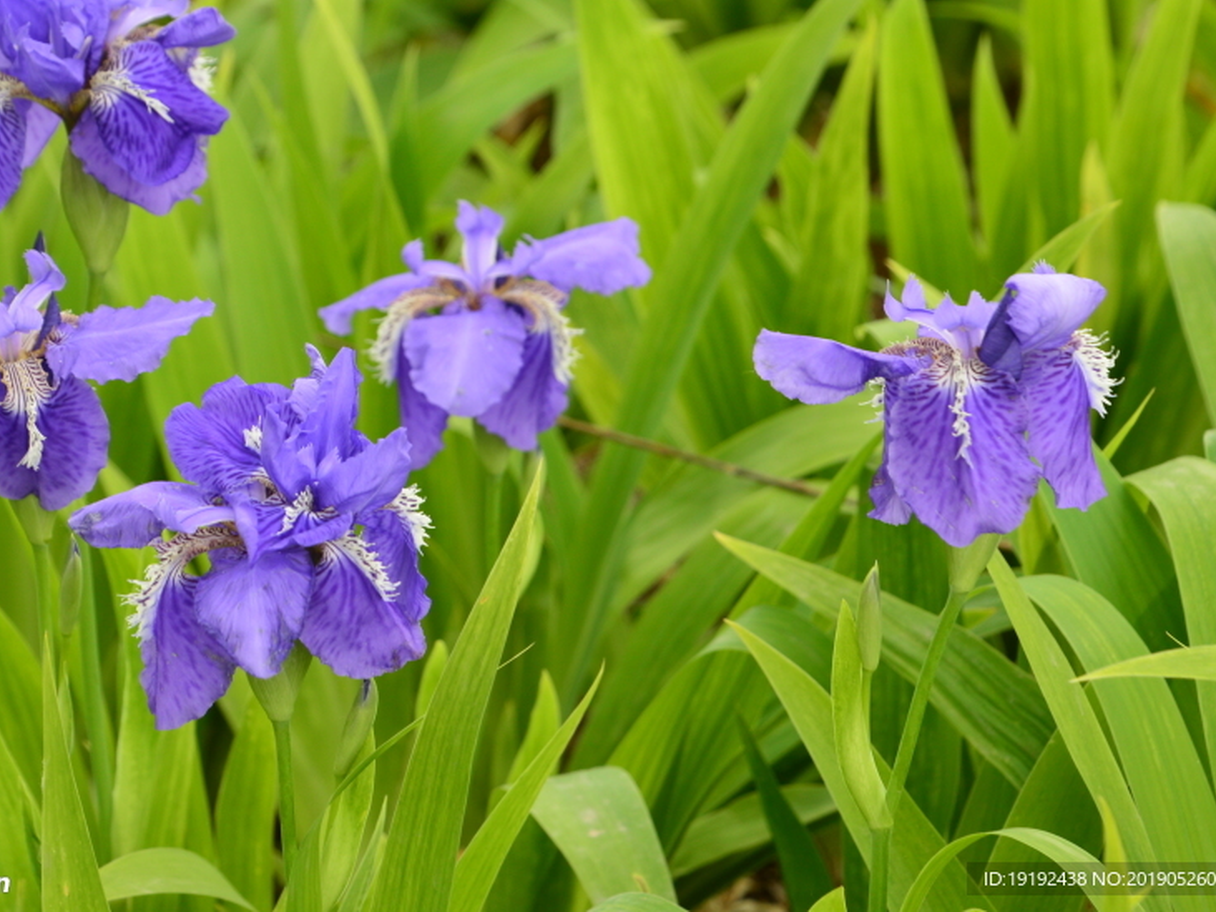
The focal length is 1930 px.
Would you mind estimating how wide the purple veined petal located at 957,446 is? Reply in plain English.
The physical width of the purple veined petal located at 957,446 comes out to 3.3 cm.

Along whichever side is longest, how long is the purple veined petal located at 957,446? Reply in plain English.
The span of the purple veined petal located at 957,446 along its longest direction is 4.7 cm.

